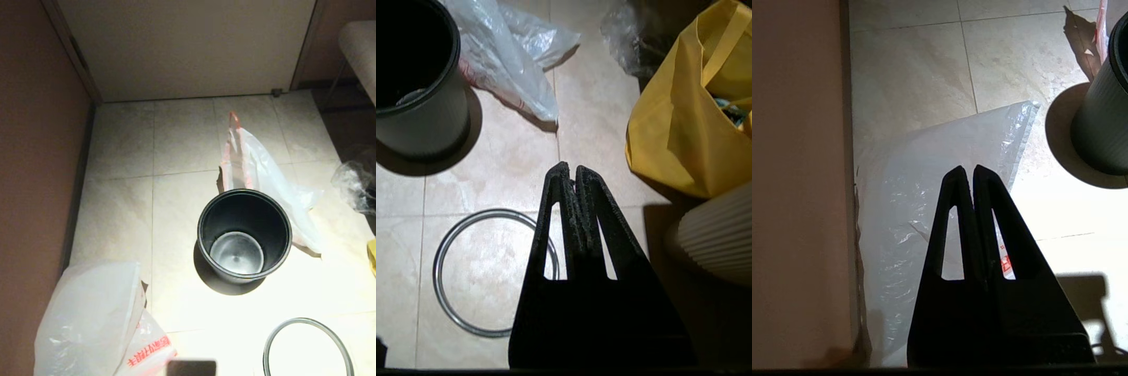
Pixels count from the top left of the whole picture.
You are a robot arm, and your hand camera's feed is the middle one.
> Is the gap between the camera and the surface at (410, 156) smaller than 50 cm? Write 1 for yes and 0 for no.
0
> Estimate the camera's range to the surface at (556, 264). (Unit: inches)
27.8 in.
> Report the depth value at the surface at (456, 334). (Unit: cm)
65.0 cm.
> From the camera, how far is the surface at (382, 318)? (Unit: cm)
64.6 cm.
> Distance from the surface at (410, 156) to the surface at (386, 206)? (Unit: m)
0.125 m.
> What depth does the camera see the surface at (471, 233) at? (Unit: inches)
28.0 in.
